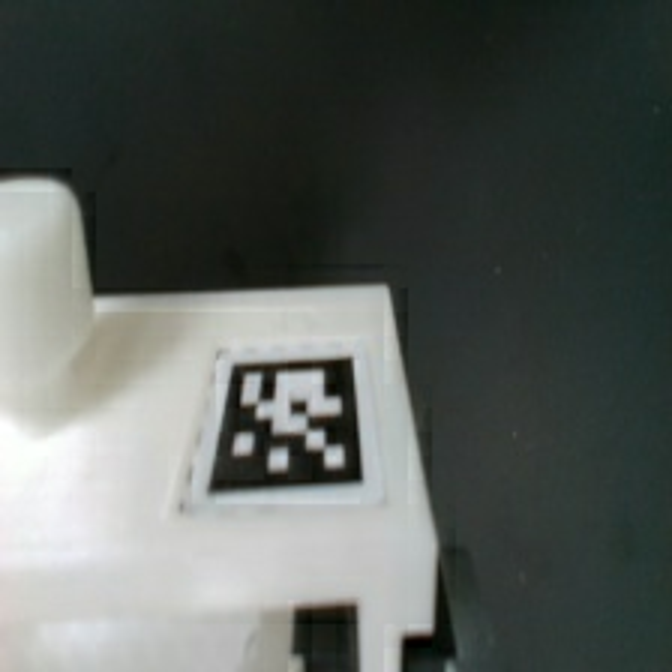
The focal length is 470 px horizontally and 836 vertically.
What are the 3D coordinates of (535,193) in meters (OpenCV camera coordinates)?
(0.050, -0.020, 0.121)

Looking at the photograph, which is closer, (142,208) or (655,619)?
(142,208)

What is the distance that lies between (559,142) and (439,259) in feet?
0.109

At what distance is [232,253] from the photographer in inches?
4.74

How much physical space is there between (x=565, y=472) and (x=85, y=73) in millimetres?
139

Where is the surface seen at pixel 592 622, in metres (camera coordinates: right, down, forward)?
(0.079, 0.051, 0.149)

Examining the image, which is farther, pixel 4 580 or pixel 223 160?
pixel 223 160

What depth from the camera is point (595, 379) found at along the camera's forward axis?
132 millimetres

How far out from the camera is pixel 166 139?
0.114 meters

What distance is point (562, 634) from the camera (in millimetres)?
149

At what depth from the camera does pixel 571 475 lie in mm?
138

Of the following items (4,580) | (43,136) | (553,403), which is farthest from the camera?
(553,403)

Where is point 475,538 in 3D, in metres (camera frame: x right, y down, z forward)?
(0.040, 0.035, 0.140)

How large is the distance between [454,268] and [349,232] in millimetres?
28

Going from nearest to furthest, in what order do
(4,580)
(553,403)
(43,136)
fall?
(4,580)
(43,136)
(553,403)

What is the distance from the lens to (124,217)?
11.7cm

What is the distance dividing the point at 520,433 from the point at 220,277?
8.6 cm

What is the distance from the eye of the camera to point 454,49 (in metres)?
0.113

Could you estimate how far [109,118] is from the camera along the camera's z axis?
0.113m

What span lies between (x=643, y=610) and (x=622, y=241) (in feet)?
0.231

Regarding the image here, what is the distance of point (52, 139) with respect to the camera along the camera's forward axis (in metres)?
0.113

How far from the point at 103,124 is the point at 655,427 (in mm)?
154

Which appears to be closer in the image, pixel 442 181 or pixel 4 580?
pixel 4 580
